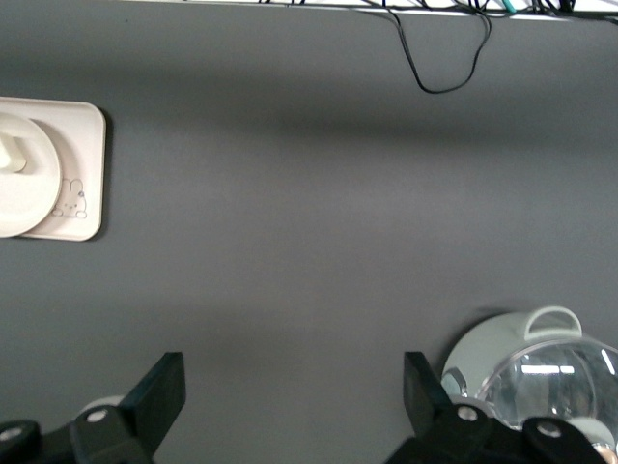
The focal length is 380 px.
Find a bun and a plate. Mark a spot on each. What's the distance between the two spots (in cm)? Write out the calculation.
Bun: pixel (10, 155), depth ≈ 59.7 cm
Plate: pixel (29, 188), depth ≈ 61.4 cm
Gap in the image plane ≈ 5.5 cm
Depth gap = 61.4 - 59.7 = 1.7 cm
Total distance = √(gap in the image plane² + depth gap²) = √(5.5² + 1.7²) = 5.8 cm
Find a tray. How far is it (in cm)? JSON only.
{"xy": [82, 159], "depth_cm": 60.7}
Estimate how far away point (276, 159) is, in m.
0.593
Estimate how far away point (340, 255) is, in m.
0.596
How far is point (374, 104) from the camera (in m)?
0.582
